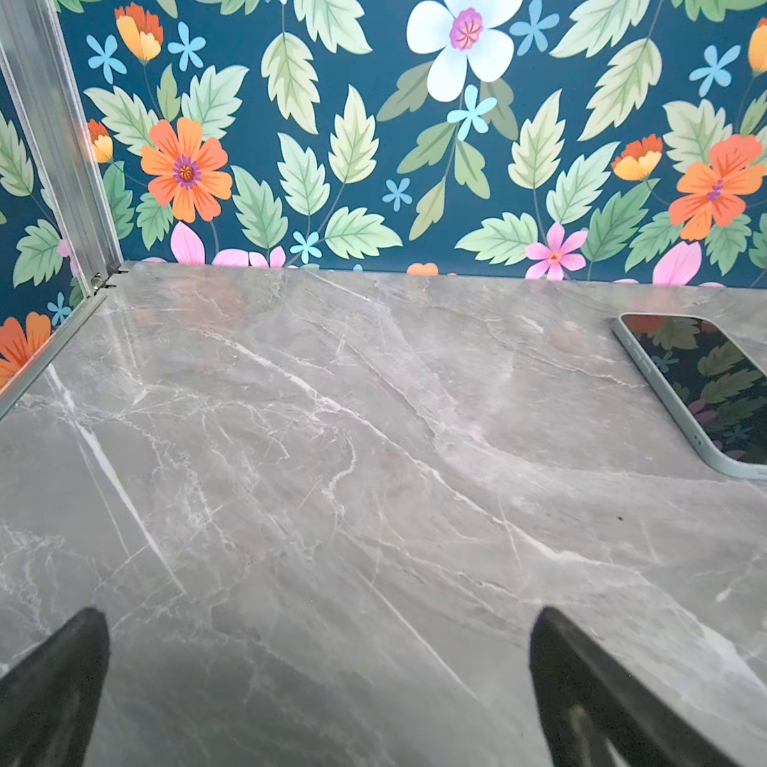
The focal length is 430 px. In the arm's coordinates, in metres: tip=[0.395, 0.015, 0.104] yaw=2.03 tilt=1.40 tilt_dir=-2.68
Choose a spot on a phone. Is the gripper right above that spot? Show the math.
Phone: at (752, 435)
Going straight down, the gripper lands: below the image
Gap right in the image ≈ 0.270 m
Gap up in the image ≈ 0.147 m
Image right, in the arm's axes = (cos(yaw), sin(yaw)) = (cos(2.03), sin(2.03)) = (-0.443, 0.896)
Image up, in the arm's axes = (-sin(yaw), cos(yaw)) = (-0.896, -0.443)
Move = gap right * image right + gap up * image up = 0.270 * (-0.443, 0.896) + 0.147 * (-0.896, -0.443) = (-0.251, 0.177) m
Goal = tip + move = (0.395, 0.015) + (-0.251, 0.177) = (0.144, 0.192) m
Distance to move = sqrt((-0.251)^2 + 0.177^2) = 0.307 m
Lined up (within 0.02 m)? 0.307 >= 0.02, so no
